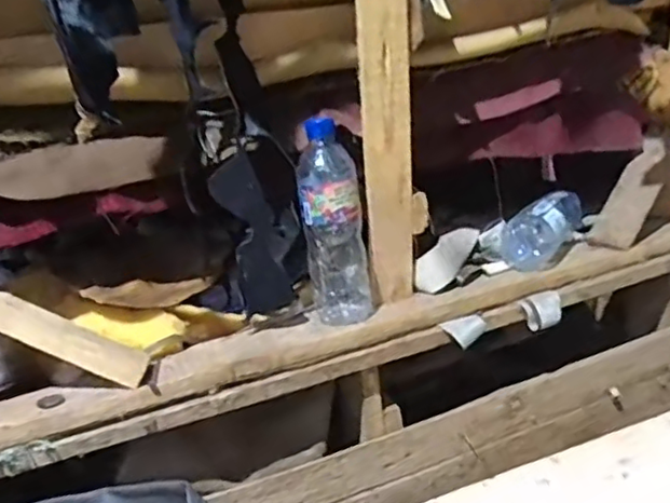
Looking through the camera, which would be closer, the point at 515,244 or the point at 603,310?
the point at 515,244

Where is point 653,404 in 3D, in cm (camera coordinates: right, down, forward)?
(43.5, 20.8, 91.6)

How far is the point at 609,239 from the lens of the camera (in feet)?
2.89

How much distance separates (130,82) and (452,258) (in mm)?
410

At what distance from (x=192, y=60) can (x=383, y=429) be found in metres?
0.46

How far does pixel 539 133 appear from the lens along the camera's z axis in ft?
2.87

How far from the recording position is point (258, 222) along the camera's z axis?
0.71 m

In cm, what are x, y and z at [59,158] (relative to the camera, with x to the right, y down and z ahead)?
(-27.5, -9.3, 66.9)

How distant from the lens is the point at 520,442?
2.751 feet

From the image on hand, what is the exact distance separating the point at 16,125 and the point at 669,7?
0.83m

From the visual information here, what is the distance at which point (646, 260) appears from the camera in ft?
2.84

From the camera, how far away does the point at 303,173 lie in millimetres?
712

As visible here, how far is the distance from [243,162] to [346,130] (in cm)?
13.4

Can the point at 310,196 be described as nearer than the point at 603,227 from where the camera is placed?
Yes

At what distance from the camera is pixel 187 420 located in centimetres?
67.1

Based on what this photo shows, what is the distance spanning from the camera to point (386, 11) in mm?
675

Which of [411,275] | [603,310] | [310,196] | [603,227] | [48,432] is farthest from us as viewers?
[603,310]

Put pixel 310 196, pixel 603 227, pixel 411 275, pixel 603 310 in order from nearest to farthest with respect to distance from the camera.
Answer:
pixel 310 196
pixel 411 275
pixel 603 227
pixel 603 310

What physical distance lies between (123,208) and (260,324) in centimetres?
20.3

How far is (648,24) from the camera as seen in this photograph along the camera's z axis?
93.3 centimetres

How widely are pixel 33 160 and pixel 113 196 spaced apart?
82 mm

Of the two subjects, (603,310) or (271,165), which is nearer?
(271,165)

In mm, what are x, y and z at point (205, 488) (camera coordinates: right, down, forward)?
(-137, 250, 709)
